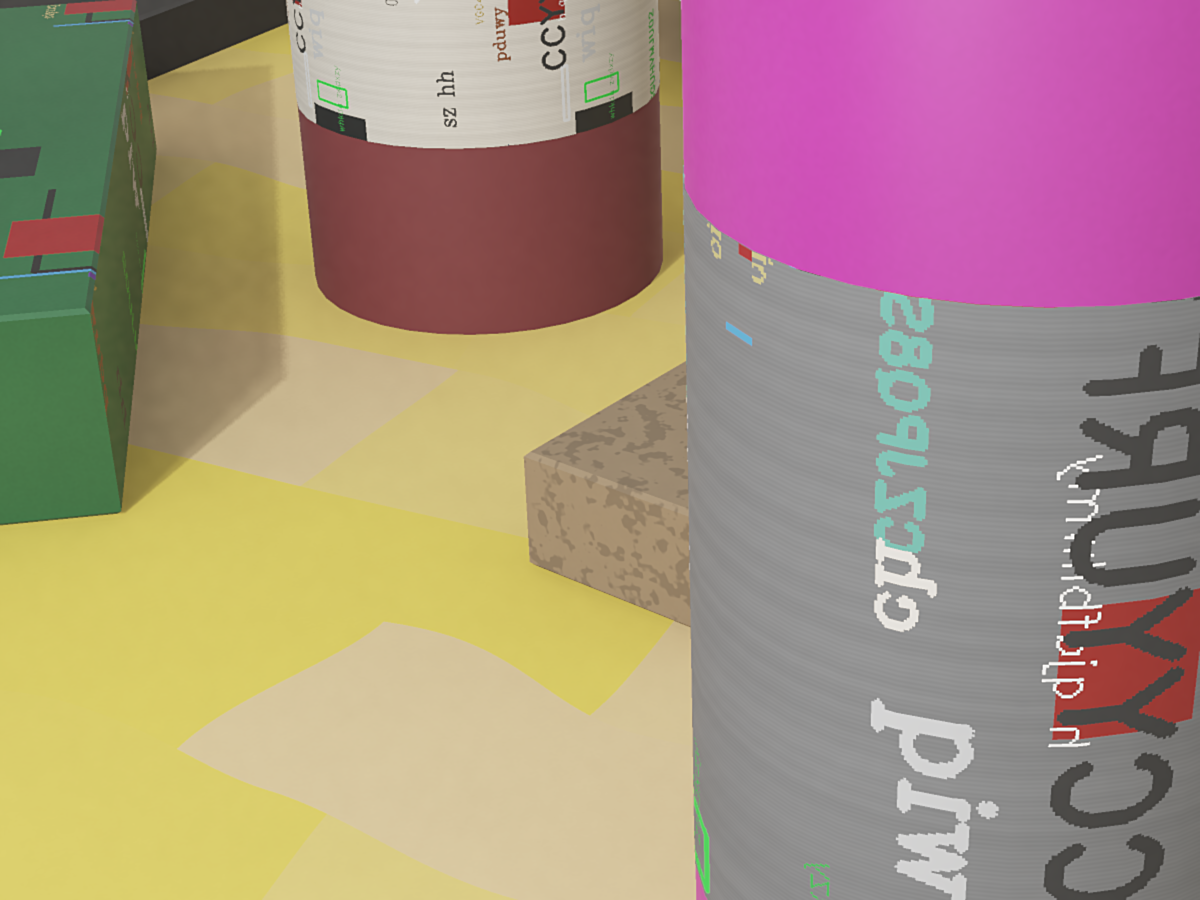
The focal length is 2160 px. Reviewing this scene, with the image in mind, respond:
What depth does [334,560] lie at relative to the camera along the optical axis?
36.2 cm

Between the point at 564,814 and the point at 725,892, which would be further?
the point at 564,814

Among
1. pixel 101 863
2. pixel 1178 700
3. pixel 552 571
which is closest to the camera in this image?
pixel 1178 700

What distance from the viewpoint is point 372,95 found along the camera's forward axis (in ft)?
1.381

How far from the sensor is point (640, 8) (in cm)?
43.0

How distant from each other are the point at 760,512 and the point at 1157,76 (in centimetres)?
5.2

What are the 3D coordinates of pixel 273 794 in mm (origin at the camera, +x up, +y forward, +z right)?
(-49, 305, -46)

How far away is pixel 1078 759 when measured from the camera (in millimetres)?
185

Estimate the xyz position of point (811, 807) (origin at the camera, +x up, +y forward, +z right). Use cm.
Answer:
(-3.3, 19.7, 1.9)

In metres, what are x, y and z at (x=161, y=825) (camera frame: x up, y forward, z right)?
(-0.052, 0.300, -0.061)

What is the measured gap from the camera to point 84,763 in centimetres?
31.3

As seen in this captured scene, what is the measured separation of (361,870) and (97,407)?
0.375ft

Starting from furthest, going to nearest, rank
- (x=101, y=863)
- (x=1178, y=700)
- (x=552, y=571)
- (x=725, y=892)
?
(x=552, y=571) → (x=101, y=863) → (x=725, y=892) → (x=1178, y=700)

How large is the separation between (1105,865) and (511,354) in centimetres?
25.4

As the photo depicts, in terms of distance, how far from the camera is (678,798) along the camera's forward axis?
0.301 metres

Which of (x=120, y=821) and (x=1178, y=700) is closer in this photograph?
(x=1178, y=700)

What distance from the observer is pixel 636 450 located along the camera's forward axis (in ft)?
1.139

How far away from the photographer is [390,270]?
1.437 ft

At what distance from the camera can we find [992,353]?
0.168 m

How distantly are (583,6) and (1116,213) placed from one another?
266 mm

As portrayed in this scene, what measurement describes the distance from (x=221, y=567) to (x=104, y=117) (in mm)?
129

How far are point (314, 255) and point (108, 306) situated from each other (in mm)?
78

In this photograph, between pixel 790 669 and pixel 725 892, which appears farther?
pixel 725 892
